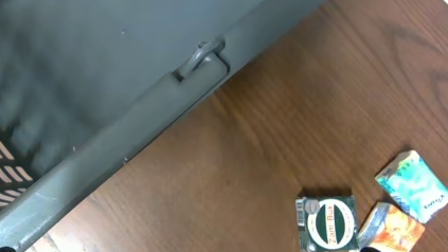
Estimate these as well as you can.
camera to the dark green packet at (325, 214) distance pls Around 0.390 meters.
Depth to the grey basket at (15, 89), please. Around 0.373 meters.
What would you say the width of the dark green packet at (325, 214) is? Around 0.067 meters.
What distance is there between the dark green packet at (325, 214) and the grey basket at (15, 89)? Around 0.372 meters.
